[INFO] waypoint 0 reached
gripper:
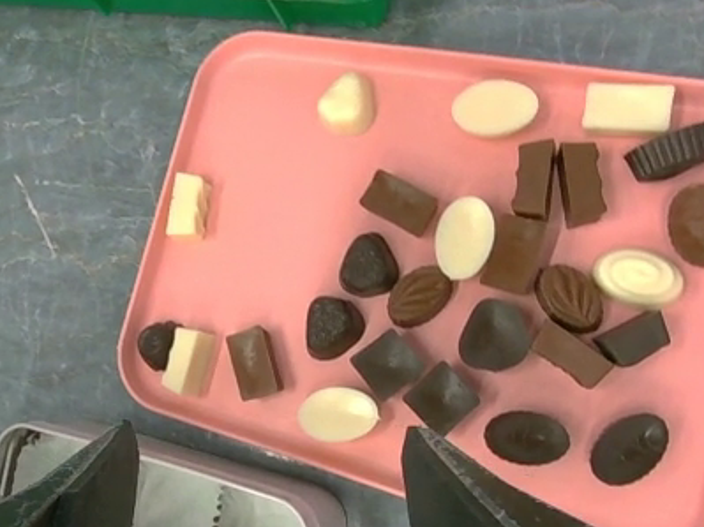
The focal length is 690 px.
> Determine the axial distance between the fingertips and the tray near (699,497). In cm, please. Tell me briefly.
Looks like 6.1 cm.
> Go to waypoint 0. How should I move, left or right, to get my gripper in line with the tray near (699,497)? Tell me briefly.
From what I can see, right.
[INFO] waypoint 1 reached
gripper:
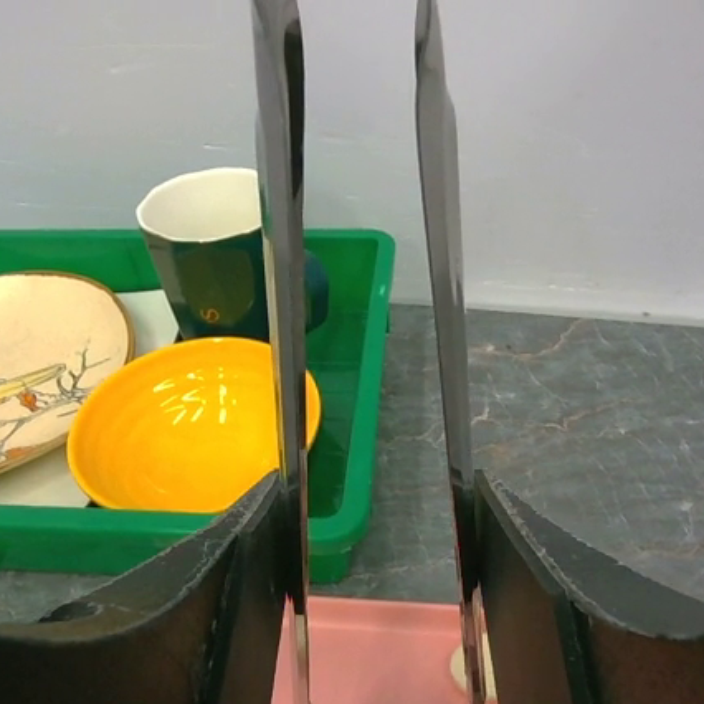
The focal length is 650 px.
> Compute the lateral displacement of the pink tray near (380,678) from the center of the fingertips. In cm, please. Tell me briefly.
Roughly 0.3 cm left.
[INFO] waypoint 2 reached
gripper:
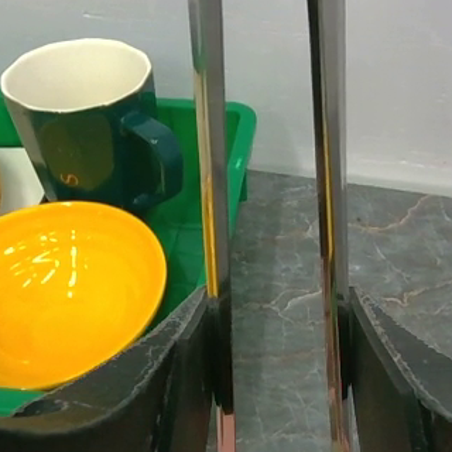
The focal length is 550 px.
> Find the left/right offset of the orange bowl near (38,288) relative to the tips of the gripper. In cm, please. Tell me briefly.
Best guess: 13.7 cm left.
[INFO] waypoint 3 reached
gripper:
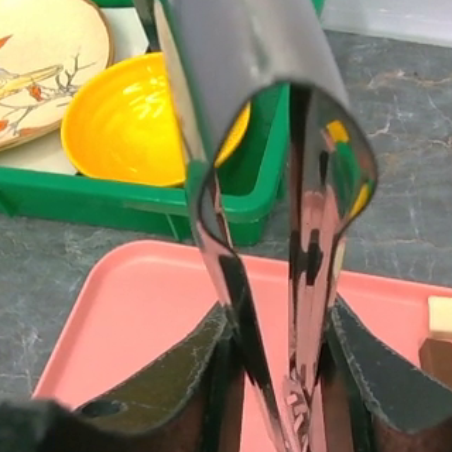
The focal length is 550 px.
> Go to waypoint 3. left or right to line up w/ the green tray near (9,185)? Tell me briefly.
Left for the green tray near (9,185).
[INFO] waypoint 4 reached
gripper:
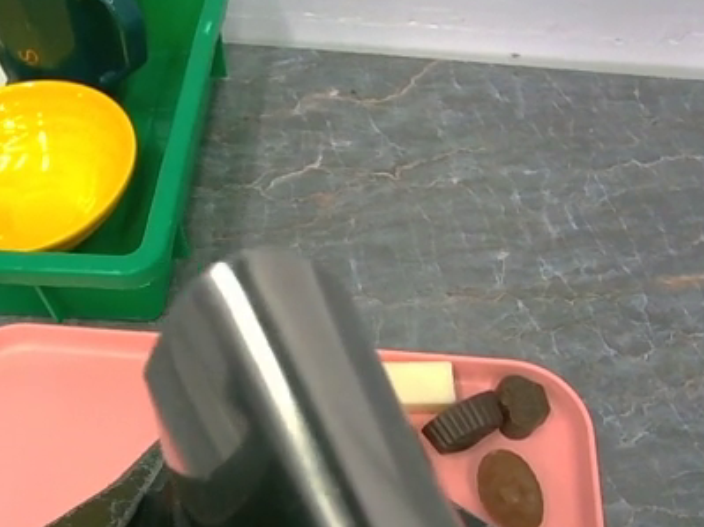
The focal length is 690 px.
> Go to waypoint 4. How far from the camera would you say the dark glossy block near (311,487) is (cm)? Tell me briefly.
Roughly 6.7 cm.
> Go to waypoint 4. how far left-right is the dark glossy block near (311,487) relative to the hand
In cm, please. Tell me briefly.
Around 0.5 cm right.
